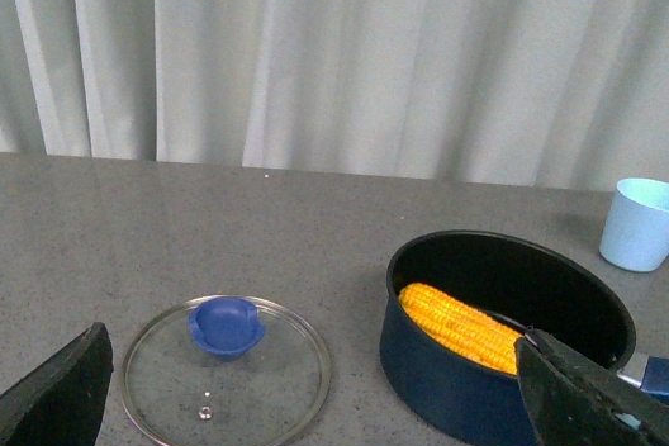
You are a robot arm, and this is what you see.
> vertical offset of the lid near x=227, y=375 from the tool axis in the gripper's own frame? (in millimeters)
Go 229 millimeters down.
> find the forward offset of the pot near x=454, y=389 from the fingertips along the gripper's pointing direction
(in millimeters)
162 millimeters.
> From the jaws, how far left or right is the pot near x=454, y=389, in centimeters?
It's 11.9 centimeters to the right.
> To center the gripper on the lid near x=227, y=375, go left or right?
Left, no doubt.
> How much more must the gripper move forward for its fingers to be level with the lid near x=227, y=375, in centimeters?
Still 21.9 centimeters.
